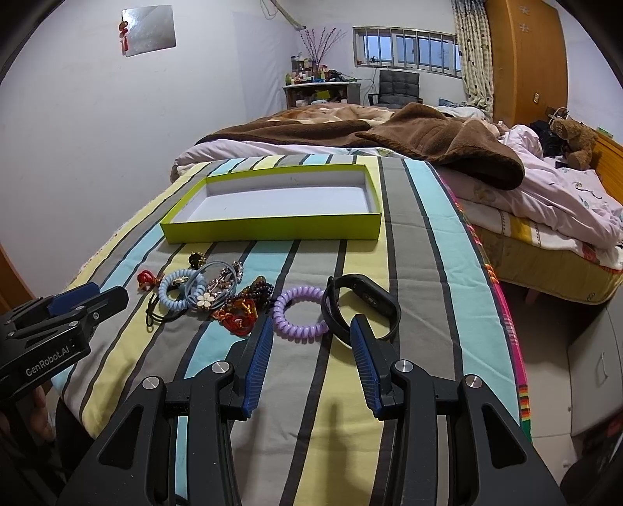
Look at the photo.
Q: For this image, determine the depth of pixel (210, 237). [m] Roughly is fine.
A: ~0.28 m
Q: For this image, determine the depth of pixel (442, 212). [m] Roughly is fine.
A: ~0.28 m
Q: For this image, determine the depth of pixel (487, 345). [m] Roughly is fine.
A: ~0.15 m
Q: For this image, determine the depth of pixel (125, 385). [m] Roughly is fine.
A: ~0.14 m
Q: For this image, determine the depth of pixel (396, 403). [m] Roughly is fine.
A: ~0.06 m
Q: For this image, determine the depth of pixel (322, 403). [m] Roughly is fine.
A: ~0.14 m
